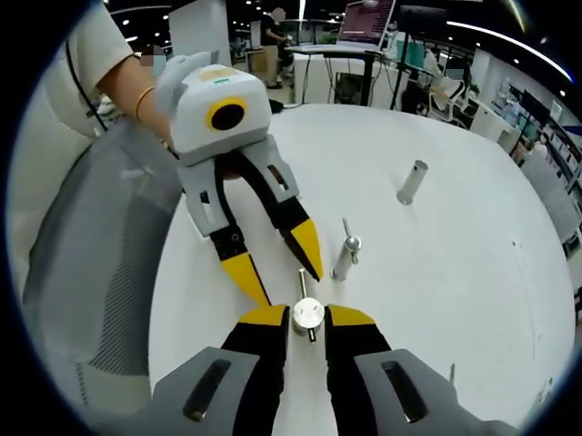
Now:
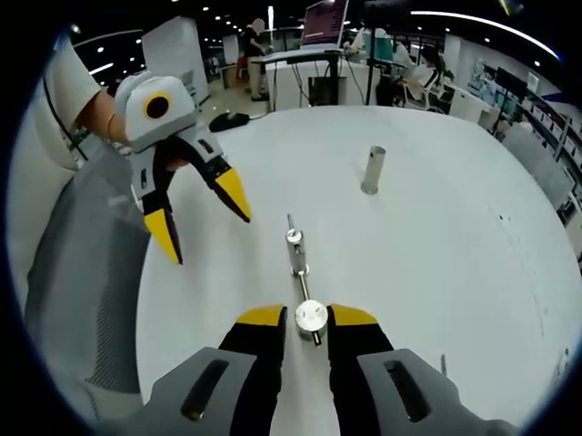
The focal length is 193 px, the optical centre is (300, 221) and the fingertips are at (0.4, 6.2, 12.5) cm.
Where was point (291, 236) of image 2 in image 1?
[350, 243]
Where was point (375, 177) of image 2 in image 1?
[412, 189]
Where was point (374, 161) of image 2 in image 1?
[416, 174]
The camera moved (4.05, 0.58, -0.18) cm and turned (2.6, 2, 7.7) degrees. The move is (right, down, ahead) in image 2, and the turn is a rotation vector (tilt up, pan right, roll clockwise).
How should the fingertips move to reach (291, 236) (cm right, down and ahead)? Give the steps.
In image 1: (350, 243)
Lens distortion: small
With the camera's turn undone = (350, 243) rotated by (-2.6, -2, -7.7) degrees = (346, 245)
Shift in x = 346 − 291 = 55 px
Pixels from centre = 346 − 300 = 46 px
Depth = (focal length × move right − pixels from centre × move ahead) / shift = (193 × 4.05 − 46 × (-0.18)) / 55 = (781.65 − (-8.28)) / 55 = 789.93 / 55 = 14.4 cm
Right of the camera = (x − centre x) × depth / focal length = (291 − 300) × 14.4 / 193 = -0.7 cm
Down from the camera = (y − centre y) × depth / focal length = (236 − 221) × 14.4 / 193 = 1.1 cm
Offset = (right, down, depth) − fingertips = (-0.7, 1.1, 14.4) − (0.4, 6.2, 12.5) = (-1.1, -5.1, 1.9) cm
If I closed now, would that point be between the fingertips? no
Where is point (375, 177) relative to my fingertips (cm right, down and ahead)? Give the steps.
In image 1: (412, 189)
Lens distortion: too large to triangulate
Depth by eye ≈ 23.2 cm
Right of the camera ≈ 9.6 cm
Down from the camera ≈ -5.7 cm
Offset = (right, down, depth) − fingertips = (9.6, -5.7, 23.2) − (0.4, 6.2, 12.5) = (9.2, -11.9, 10.7) cm
If I closed now, would that point be between the fingertips? no
